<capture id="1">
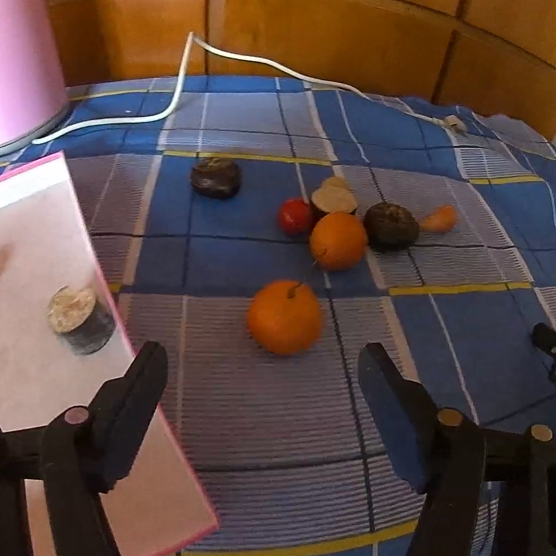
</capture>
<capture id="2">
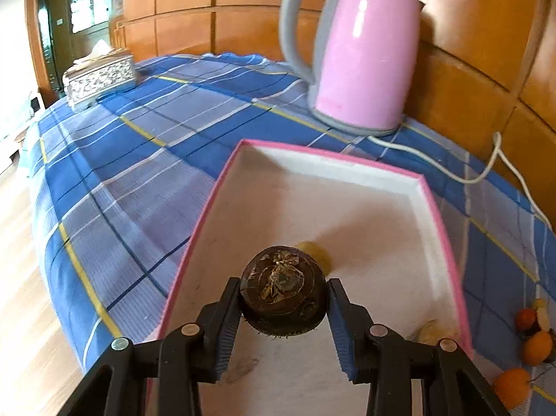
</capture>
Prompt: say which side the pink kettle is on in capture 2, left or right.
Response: Right

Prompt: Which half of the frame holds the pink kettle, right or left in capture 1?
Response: Left

